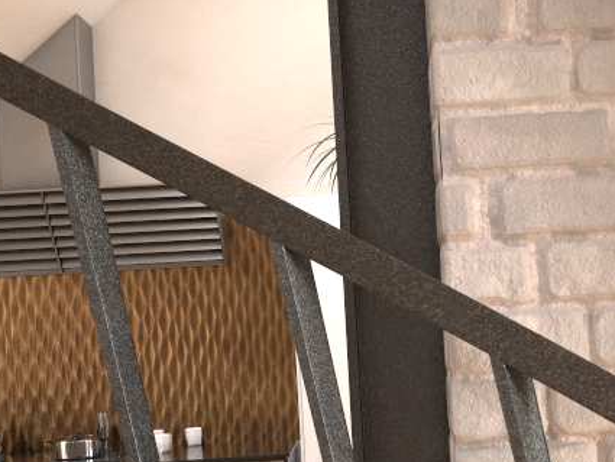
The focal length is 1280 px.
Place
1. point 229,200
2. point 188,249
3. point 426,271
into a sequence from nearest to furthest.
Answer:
1. point 229,200
2. point 426,271
3. point 188,249

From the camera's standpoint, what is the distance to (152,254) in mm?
6070

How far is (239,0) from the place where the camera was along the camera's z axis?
6181mm

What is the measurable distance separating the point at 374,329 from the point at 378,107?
26 cm

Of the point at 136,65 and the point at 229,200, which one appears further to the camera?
the point at 136,65

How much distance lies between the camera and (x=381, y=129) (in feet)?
5.02

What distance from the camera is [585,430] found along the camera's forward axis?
4.40 feet

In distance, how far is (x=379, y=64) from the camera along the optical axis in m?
1.53

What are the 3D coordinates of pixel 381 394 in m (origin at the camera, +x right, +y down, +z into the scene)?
(0.09, 0.19, 1.51)

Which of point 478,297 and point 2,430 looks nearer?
point 478,297

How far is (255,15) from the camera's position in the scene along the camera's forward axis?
6.17 metres

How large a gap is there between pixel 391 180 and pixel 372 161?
3 centimetres

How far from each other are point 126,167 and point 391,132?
15.6 feet

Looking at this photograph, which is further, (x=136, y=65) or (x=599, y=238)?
(x=136, y=65)

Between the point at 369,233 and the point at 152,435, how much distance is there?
0.36 m

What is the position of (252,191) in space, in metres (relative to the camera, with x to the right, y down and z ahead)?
(-0.05, -0.04, 1.31)

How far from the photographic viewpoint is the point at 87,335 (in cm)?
614

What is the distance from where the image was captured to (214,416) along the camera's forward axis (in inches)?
240

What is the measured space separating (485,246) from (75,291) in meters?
4.97

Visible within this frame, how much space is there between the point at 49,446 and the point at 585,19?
5.15 m

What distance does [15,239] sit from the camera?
603 cm

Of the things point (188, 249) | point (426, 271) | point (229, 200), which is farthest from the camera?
point (188, 249)

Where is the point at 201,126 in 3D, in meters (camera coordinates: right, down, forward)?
(-0.50, -0.49, 6.16)
